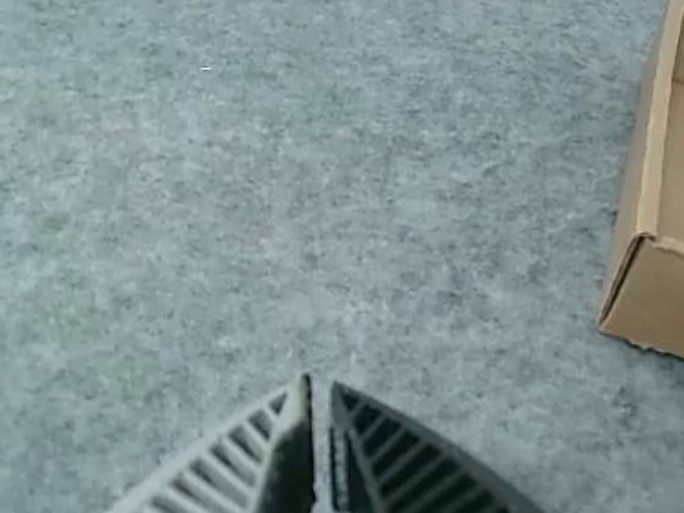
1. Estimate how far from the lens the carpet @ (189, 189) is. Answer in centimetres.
about 25.8 cm
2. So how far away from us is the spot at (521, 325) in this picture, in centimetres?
about 23.5 cm
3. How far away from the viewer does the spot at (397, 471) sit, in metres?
about 0.106 m
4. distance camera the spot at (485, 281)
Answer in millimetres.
about 244 mm
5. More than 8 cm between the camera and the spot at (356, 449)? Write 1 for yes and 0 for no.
1
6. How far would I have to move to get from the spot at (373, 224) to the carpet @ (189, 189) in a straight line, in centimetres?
about 5.7 cm
